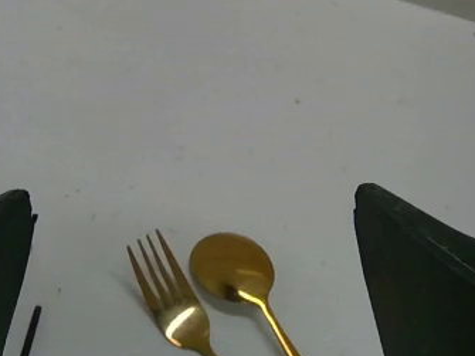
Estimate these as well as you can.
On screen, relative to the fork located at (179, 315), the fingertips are higher.
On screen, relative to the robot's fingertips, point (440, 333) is lower.
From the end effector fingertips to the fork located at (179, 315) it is 5 inches.
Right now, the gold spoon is 6 inches from the gripper tips.
